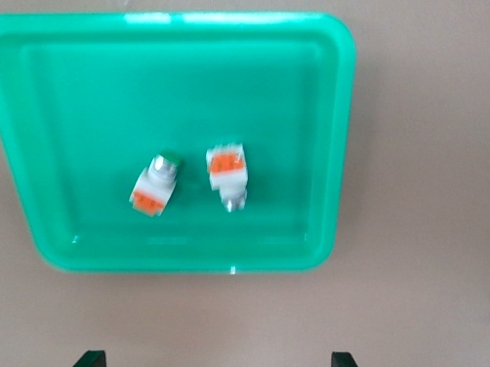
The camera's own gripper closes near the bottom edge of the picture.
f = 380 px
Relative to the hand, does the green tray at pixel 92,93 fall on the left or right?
left
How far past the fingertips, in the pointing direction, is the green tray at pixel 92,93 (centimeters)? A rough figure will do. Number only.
22
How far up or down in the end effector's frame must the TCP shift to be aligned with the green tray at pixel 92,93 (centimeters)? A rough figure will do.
up by 17
